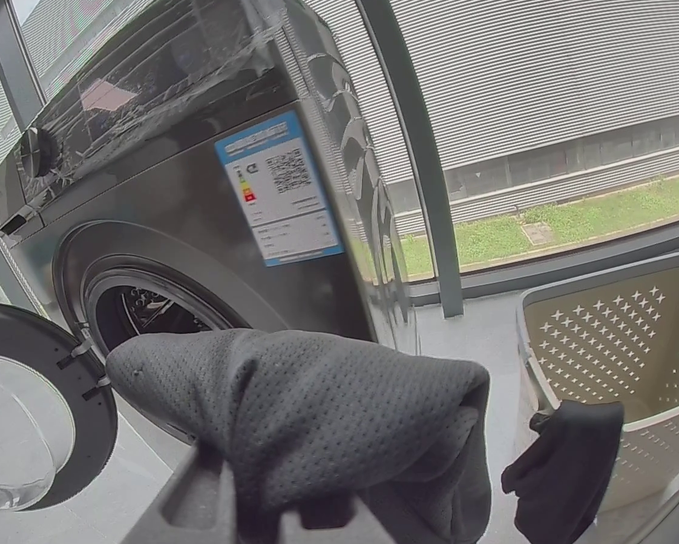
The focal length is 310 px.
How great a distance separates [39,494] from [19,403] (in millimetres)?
210

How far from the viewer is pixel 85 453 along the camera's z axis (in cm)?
42.2

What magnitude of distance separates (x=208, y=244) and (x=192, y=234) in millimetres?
18

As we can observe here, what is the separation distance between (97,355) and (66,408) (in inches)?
4.58

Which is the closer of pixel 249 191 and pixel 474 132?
pixel 249 191

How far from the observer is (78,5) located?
70.9cm

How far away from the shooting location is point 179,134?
0.205 m

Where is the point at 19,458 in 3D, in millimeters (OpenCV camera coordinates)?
(-531, 363, 325)

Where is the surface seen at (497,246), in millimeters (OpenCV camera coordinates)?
(522, -73, 1025)

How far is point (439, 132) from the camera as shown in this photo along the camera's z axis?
84.6cm

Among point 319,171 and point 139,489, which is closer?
point 319,171

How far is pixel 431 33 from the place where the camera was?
27.50 inches

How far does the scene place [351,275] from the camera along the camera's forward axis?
25.0cm

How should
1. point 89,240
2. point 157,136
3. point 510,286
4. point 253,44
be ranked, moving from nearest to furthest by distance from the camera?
point 253,44 → point 157,136 → point 89,240 → point 510,286

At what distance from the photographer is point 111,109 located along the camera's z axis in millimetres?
194

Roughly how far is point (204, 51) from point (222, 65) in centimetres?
1.8

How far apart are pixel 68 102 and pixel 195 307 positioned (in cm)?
25.3

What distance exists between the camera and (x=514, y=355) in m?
0.811

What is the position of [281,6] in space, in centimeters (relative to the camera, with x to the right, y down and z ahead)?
(-2.8, -17.9, 16.9)

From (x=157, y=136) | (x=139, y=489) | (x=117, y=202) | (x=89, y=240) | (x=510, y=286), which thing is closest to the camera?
(x=157, y=136)

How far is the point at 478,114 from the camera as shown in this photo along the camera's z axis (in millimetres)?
810

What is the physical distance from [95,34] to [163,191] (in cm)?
128.8
